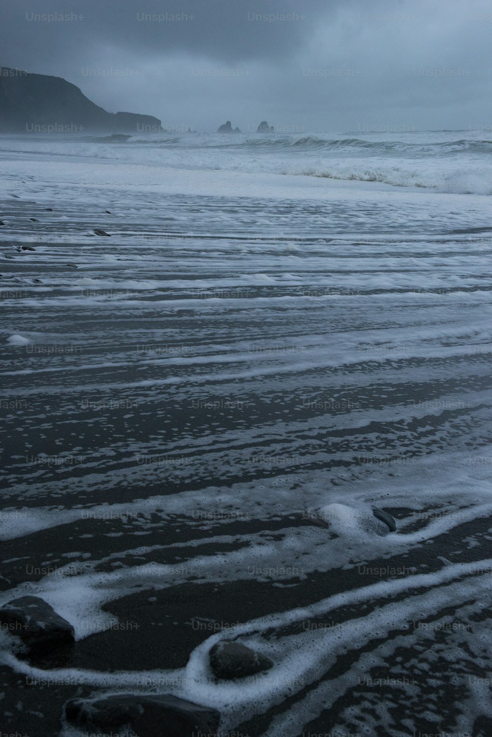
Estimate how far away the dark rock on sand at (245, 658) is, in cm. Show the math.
Opposite edges: (211, 672), (271, 659)
Physical size ≈ 12.4 cm
Size in the image = √((271 - 211)² + (672 - 659)²) = 61 px
Focal length ≈ 580 px
Distance from the camera = focal length × physical size / size in the image = 580 × 12.4 / 61 = 117.9 cm
